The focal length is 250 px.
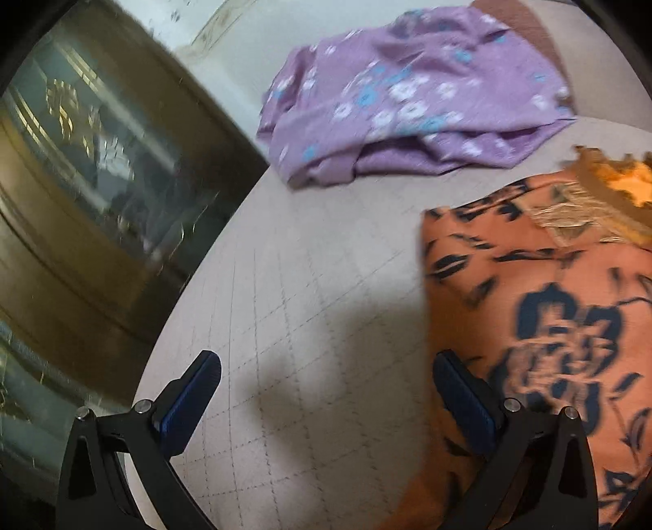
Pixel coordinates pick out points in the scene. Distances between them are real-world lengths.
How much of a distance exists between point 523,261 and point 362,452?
0.419ft

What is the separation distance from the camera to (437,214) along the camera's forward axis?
150 mm

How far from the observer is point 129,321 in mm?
544

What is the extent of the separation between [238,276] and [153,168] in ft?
1.960

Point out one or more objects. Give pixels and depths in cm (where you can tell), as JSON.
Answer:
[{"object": "pale quilted bed", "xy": [310, 253], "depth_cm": 24.1}, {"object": "purple garment", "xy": [408, 98], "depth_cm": 18.6}, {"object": "orange garment", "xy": [542, 310]}]

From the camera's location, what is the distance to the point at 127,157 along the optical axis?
49.7 centimetres

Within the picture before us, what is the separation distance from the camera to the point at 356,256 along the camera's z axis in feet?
0.672

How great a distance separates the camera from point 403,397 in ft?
0.396

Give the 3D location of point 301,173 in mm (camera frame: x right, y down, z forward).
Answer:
(-29, -132, 287)

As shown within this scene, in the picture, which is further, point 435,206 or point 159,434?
point 435,206

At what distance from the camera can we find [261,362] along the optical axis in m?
0.191

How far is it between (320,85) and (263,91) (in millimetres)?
512

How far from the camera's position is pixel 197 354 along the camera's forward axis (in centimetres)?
24.8

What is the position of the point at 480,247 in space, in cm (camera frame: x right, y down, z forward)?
(9.0, -1.9, 12.5)

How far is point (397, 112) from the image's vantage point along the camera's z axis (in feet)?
0.629

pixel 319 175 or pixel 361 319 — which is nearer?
pixel 361 319

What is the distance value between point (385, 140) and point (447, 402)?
0.771ft

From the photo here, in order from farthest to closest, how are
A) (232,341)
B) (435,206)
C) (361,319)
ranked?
(232,341) > (435,206) > (361,319)
